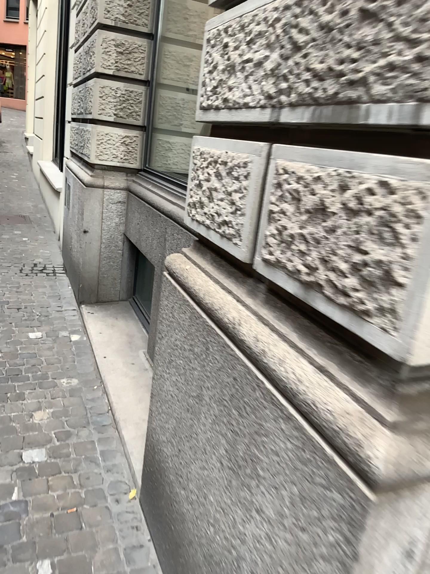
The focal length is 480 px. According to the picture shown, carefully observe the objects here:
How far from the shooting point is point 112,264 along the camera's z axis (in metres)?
3.81

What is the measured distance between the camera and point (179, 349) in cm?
146

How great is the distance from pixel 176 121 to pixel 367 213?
3222 mm

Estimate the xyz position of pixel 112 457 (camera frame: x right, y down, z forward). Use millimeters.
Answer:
(-454, 784, 2119)

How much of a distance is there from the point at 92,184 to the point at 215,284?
262 cm

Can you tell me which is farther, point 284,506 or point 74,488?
point 74,488

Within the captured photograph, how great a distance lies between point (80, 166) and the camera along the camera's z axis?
3.83 m

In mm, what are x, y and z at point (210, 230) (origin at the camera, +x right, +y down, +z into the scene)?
(-10, -138, 1329)

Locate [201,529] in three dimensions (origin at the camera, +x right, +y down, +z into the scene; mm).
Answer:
(-33, 647, 1244)

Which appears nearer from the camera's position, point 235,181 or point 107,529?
point 235,181

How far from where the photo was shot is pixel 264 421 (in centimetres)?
94

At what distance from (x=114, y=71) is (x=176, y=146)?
69cm

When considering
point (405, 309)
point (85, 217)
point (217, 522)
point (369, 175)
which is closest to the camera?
point (405, 309)

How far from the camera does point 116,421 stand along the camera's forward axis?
2.38 metres

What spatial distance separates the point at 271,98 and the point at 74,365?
2.29m

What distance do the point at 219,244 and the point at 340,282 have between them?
1.72ft

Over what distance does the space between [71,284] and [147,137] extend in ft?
4.37

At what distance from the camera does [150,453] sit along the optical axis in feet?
5.79

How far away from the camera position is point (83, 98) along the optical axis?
397 centimetres

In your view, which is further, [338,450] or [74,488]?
[74,488]

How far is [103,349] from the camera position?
3107 millimetres

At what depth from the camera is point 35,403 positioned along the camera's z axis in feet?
8.05

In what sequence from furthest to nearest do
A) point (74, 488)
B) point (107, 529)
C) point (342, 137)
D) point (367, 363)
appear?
point (74, 488)
point (107, 529)
point (342, 137)
point (367, 363)
